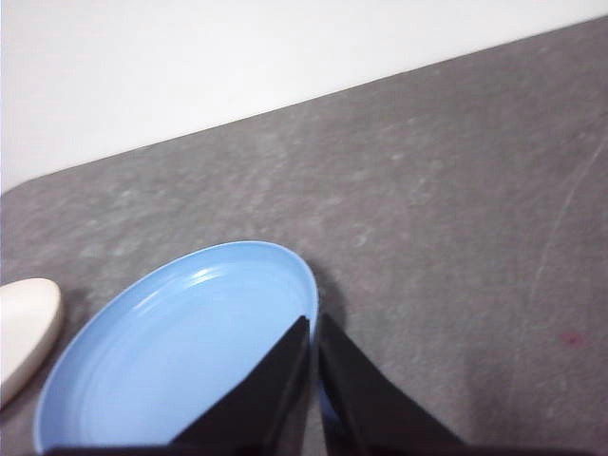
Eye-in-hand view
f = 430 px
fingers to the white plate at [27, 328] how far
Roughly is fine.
~0.39 meters
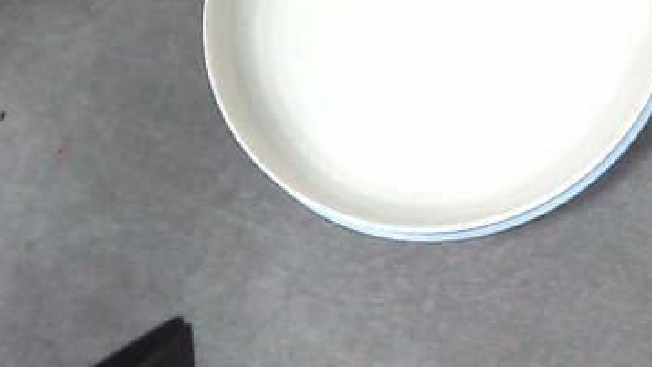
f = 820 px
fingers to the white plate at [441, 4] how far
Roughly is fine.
~0.27 meters
